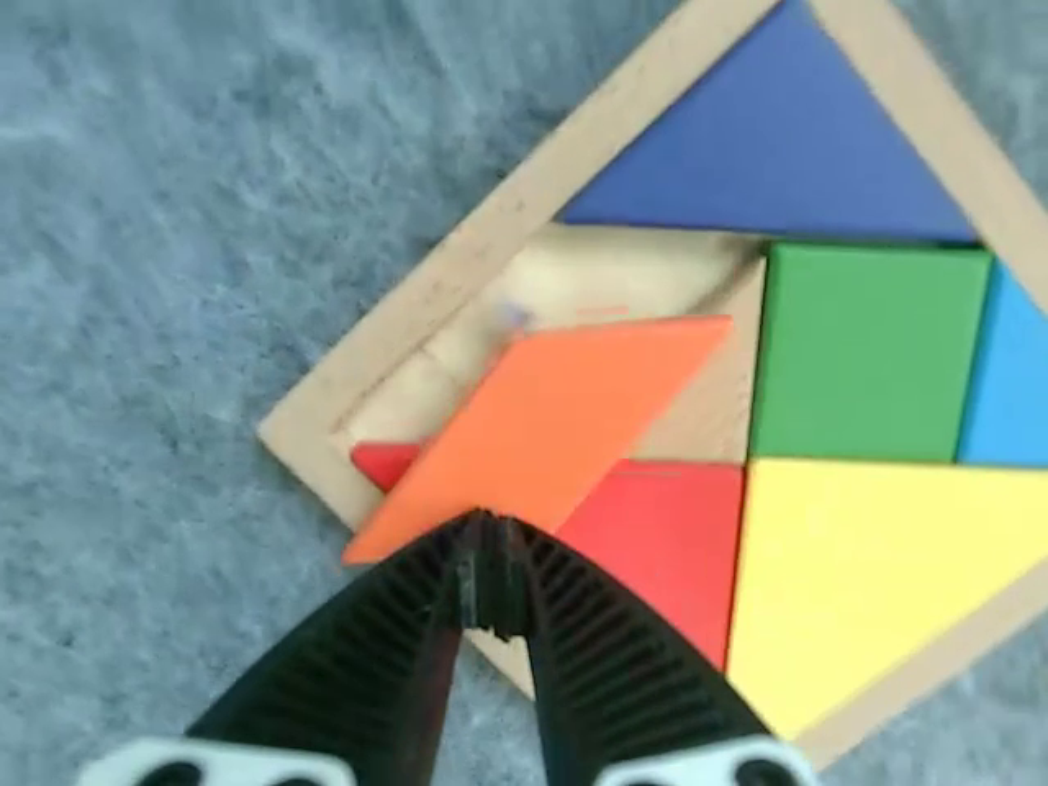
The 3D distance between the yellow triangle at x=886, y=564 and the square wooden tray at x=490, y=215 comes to 9.2 centimeters.
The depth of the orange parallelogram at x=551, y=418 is 12.3 centimeters.
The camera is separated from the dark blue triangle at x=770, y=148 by 11.3 centimeters.
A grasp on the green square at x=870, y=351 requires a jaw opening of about 3.5 centimeters.
